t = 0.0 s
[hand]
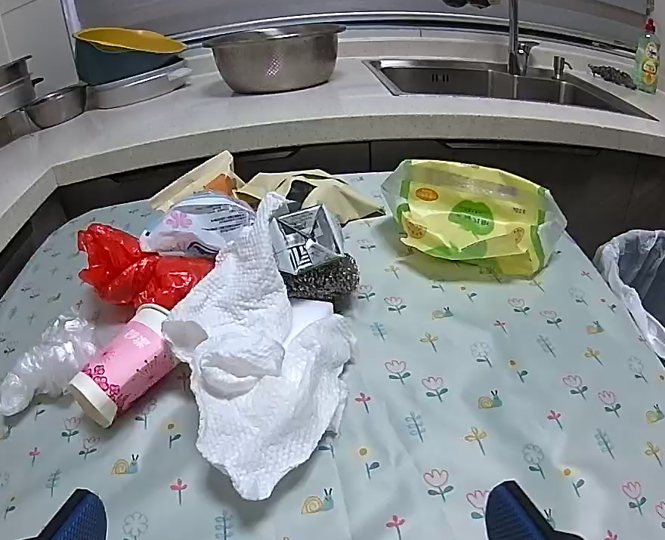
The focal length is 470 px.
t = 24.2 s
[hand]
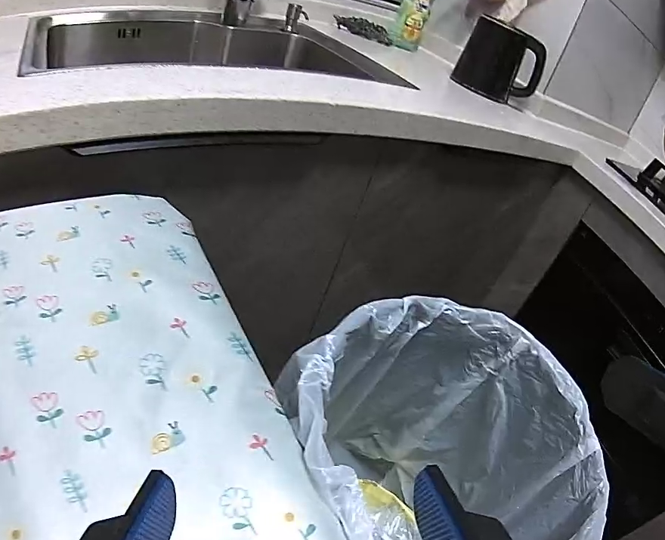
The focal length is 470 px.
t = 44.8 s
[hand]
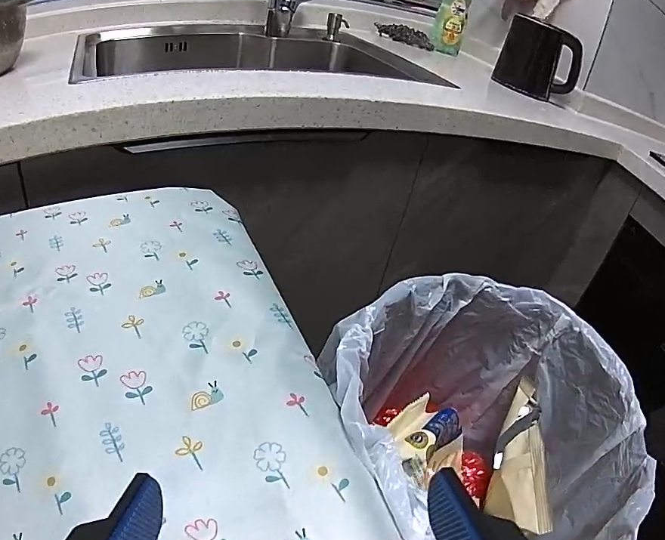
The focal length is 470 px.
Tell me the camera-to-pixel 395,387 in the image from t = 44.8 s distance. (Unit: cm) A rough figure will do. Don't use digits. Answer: forty-two centimetres
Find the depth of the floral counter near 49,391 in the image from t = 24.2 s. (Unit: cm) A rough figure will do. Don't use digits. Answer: twenty-two centimetres
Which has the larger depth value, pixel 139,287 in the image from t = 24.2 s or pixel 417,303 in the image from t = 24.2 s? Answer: pixel 417,303 in the image from t = 24.2 s
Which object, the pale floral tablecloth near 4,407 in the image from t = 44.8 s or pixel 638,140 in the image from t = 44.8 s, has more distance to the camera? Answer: pixel 638,140 in the image from t = 44.8 s
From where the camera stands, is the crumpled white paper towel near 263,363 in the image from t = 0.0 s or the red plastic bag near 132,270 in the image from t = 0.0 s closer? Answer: the crumpled white paper towel
